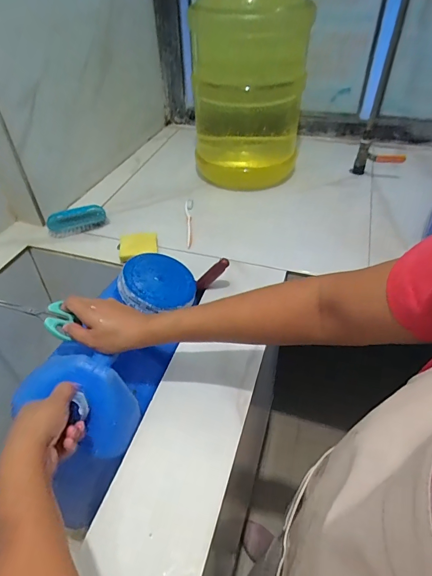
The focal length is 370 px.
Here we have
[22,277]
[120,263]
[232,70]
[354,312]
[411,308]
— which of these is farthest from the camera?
[232,70]

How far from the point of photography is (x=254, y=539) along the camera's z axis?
3.651 ft

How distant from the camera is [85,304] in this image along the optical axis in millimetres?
461

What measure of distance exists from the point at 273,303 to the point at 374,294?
0.101 m

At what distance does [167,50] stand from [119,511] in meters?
1.091

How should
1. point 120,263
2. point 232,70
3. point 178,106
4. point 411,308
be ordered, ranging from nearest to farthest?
point 411,308, point 120,263, point 232,70, point 178,106

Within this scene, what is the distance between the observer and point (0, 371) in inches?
28.13

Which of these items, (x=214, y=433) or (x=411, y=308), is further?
(x=214, y=433)

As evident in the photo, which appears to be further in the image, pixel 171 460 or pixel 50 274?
pixel 50 274

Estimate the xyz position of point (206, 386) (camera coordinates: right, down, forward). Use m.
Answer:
(-0.014, 0.139, 0.521)

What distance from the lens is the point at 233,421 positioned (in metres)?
0.480

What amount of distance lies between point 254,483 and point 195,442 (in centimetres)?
90.8

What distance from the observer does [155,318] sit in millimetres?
448

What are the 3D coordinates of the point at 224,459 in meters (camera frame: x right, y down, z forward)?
(0.009, 0.208, 0.449)

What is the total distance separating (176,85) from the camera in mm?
1110

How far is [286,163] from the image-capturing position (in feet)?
2.968

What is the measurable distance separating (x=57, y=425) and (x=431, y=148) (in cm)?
126.1

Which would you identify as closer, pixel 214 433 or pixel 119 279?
pixel 214 433

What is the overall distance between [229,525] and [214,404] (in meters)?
0.833

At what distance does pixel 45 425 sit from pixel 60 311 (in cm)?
18.4

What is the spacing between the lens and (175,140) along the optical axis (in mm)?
1067

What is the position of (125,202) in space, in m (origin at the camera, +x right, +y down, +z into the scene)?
(-0.220, -0.207, 0.888)

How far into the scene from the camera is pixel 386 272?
1.086ft
